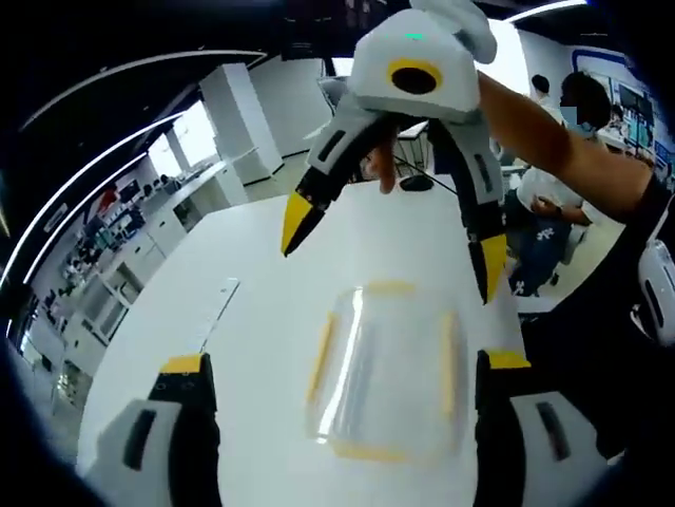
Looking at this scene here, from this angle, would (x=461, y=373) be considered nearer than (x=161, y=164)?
Yes

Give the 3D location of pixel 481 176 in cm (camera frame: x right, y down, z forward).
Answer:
(8.9, -4.8, 11.8)

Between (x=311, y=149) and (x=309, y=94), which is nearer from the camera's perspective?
(x=311, y=149)

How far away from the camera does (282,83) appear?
3.66 m

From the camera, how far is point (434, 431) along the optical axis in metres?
0.18

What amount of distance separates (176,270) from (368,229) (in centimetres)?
71.0

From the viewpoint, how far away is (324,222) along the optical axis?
0.60m

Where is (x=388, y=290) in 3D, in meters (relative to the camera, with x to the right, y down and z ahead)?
(0.077, 0.066, 0.371)

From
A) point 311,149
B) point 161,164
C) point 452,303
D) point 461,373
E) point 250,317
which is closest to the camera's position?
point 311,149

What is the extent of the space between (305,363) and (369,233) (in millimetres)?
313

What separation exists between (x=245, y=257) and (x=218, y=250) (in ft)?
0.54

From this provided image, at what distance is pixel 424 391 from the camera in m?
0.23

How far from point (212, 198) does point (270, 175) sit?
61.95 inches

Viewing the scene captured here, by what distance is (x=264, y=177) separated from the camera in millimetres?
3993

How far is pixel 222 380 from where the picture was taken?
30.3cm

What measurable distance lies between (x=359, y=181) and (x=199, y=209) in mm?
2838

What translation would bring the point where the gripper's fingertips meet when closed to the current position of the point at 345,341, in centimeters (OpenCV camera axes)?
(0.6, 8.5, 19.5)

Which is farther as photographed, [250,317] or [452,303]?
[250,317]

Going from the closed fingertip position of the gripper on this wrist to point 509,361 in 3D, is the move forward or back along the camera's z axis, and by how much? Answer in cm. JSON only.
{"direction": "back", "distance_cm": 5.2}

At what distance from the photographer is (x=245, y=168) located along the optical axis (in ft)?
12.74

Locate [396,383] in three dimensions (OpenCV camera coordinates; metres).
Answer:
(0.069, 0.171, 0.248)

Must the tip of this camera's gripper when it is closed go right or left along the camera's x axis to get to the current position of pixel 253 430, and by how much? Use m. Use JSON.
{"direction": "left", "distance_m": 0.128}

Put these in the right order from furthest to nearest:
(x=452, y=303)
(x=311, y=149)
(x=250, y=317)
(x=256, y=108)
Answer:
1. (x=256, y=108)
2. (x=250, y=317)
3. (x=452, y=303)
4. (x=311, y=149)

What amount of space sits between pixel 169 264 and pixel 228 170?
2.37m

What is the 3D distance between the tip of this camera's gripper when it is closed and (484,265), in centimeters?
10.5

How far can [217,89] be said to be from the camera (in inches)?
110.47

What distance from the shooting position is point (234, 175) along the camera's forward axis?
2.74 metres
